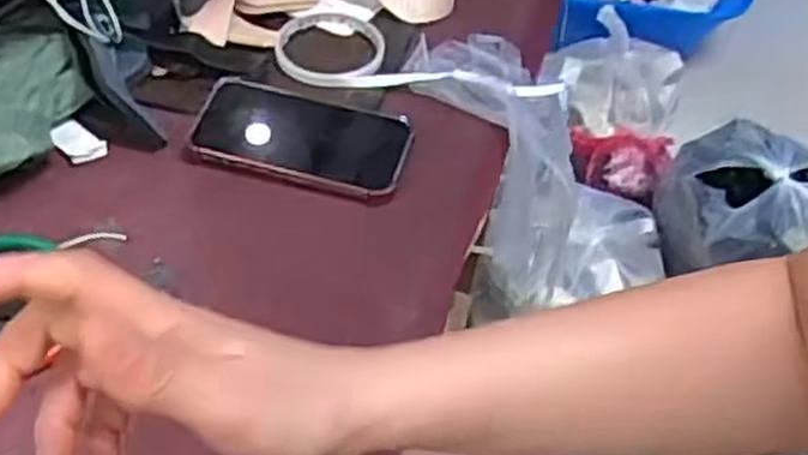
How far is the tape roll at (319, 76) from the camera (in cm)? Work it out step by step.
Edges: (273, 48), (385, 48)
Real span ≈ 8.8 cm
Span in pixels = 385 - 273 = 112 px
Focal length ≈ 890 px
Depth = focal length × real span / span in pixels = 890 × 8.8 / 112 = 69.9 cm
